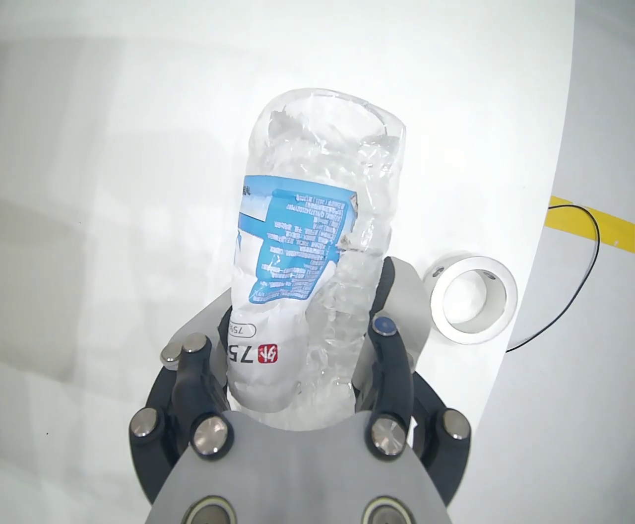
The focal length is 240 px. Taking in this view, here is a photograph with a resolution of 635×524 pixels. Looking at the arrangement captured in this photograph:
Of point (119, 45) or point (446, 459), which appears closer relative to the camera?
point (446, 459)

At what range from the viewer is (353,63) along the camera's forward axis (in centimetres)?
12.6

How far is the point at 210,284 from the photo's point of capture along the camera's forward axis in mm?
142

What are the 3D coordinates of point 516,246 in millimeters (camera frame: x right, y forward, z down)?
(118, 137, -7)

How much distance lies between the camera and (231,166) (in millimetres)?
133

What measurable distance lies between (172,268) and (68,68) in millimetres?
137

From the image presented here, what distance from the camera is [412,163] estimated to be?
0.132 meters

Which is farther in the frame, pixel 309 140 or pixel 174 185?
pixel 174 185

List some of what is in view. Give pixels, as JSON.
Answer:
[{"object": "crumpled clear plastic bottle", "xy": [318, 197]}, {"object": "white ring", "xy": [469, 333]}]

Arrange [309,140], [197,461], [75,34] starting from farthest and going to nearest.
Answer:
[75,34]
[309,140]
[197,461]

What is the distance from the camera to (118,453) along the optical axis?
156mm

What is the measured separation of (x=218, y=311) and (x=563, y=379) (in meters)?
1.208

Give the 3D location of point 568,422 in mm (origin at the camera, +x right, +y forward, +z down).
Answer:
(937, 800, 603)

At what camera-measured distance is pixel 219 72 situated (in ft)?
0.416

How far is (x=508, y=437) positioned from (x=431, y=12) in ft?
3.907

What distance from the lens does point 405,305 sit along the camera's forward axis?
8.9 centimetres

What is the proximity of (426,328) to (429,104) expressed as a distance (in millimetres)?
121

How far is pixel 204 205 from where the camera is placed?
0.136m
